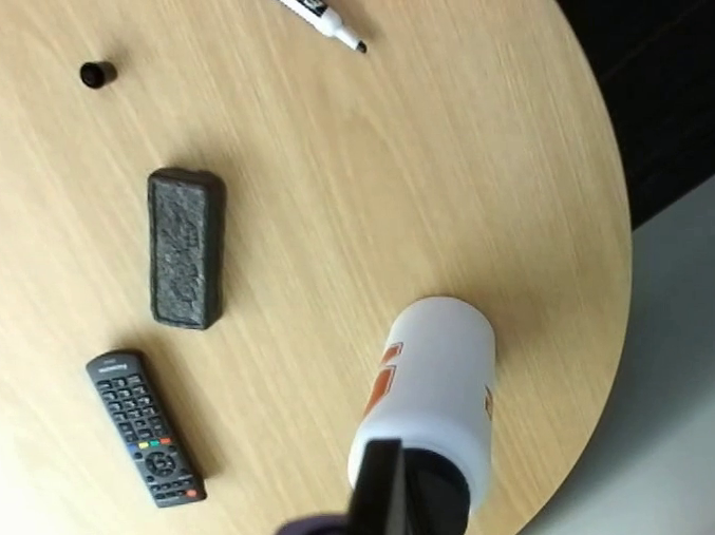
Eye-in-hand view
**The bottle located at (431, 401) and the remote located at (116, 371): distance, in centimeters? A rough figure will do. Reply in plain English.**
The 3D distance between the bottle located at (431, 401) and the remote located at (116, 371) comes to 32 cm.

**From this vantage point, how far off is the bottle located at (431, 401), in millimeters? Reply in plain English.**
The bottle located at (431, 401) has a depth from the camera of 483 mm.

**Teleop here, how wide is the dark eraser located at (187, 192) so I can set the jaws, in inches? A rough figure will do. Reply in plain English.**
The width of the dark eraser located at (187, 192) is 2 in.

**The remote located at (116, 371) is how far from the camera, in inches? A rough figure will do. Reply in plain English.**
The estimated depth of the remote located at (116, 371) from the camera is 26 in.

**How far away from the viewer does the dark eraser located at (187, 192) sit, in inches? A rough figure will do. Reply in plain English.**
From the viewpoint of this photo, the dark eraser located at (187, 192) is 23 in away.

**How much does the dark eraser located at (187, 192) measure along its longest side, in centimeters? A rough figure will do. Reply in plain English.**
The estimated length of the dark eraser located at (187, 192) is 12 cm.

